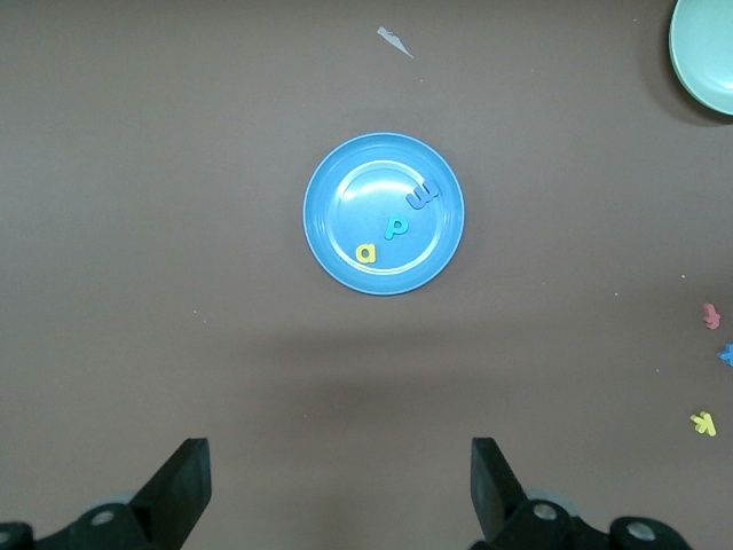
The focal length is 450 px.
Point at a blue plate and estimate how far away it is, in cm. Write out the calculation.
Pixel: (383, 206)
Edge pixels: (383, 133), (383, 295)
Apparent size = 295 − 133 = 162 px
Real size ≈ 19.9 cm
Depth = focal length × real size / apparent size = 450 × 19.9 / 162 = 55.3 cm
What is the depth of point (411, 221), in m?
0.56
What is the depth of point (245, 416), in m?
0.60
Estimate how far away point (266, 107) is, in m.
0.55
